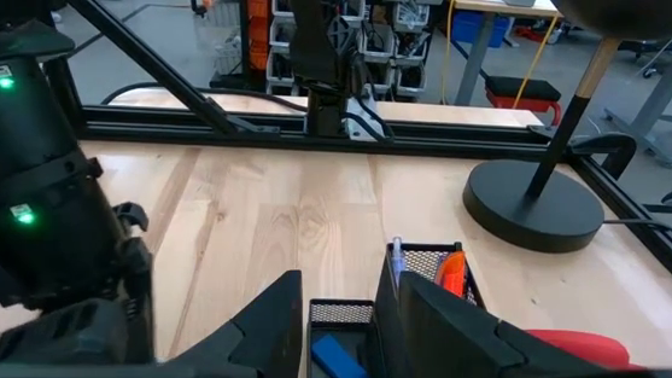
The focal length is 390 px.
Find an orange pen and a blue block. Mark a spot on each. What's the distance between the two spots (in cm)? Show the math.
Orange pen: at (450, 272), depth ≈ 24.2 cm
Blue block: at (339, 364), depth ≈ 29.8 cm
Difference in the image plane ≈ 10.1 cm
Depth difference = 29.8 − 24.2 = 5.6 cm
Straight-line distance = √(difference in the image plane² + depth difference²) = √(10.1² + 5.6²) = 11.5 cm
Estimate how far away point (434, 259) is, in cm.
27.3
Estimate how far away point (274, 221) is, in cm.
43.5
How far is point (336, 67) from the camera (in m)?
0.46
